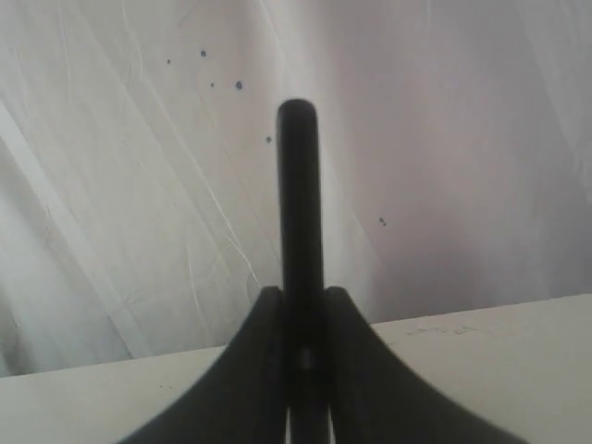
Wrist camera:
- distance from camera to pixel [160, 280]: 83.7 cm
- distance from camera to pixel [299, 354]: 10.2 cm
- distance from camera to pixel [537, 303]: 45.2 cm
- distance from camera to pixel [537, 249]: 51.1 cm
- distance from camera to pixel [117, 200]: 80.6 cm
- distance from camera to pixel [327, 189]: 60.6 cm
